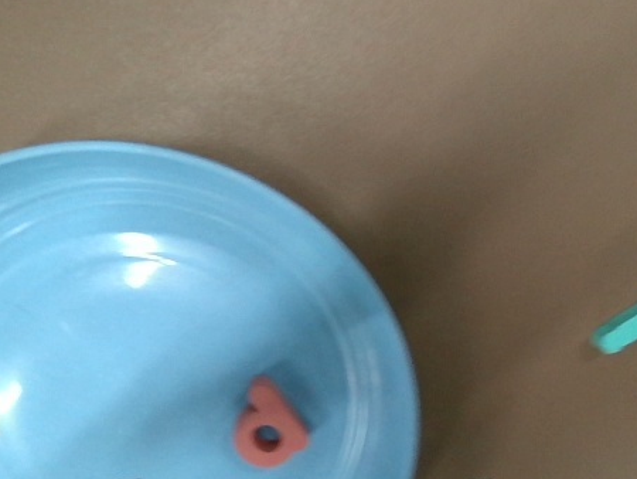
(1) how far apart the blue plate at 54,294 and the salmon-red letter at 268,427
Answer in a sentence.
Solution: The distance separating the blue plate at 54,294 and the salmon-red letter at 268,427 is roughly 0.090 m.
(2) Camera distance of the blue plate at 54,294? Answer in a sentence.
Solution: The distance from the camera to the blue plate at 54,294 is 0.194 m.
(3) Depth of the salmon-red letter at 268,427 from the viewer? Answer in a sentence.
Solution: The distance from the camera to the salmon-red letter at 268,427 comes out to 0.203 m.
